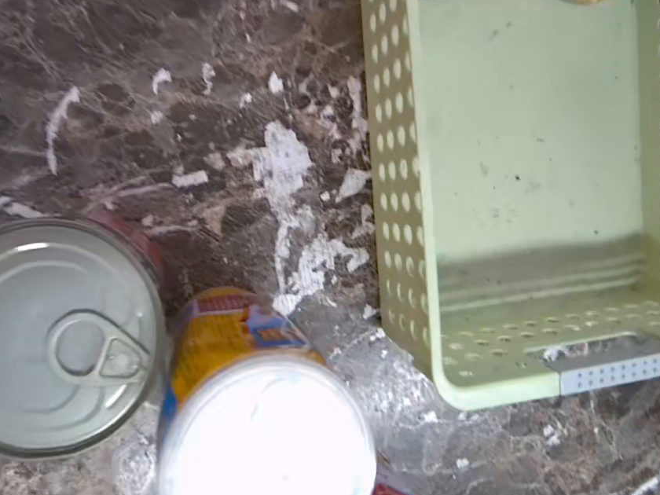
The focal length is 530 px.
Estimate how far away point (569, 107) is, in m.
0.336
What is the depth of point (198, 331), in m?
0.217
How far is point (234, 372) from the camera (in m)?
0.156
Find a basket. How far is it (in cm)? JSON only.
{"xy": [580, 137], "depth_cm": 33.9}
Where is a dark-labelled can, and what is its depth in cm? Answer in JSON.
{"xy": [40, 330], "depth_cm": 17.3}
